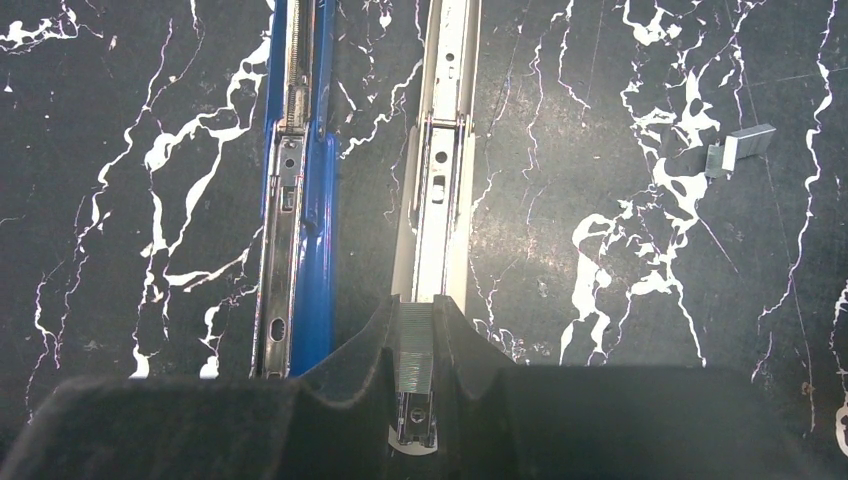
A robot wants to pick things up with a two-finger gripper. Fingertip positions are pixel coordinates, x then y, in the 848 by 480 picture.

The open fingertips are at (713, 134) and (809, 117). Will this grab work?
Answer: No

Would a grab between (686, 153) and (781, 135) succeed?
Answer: Yes

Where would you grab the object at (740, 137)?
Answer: [[674, 167], [795, 135]]

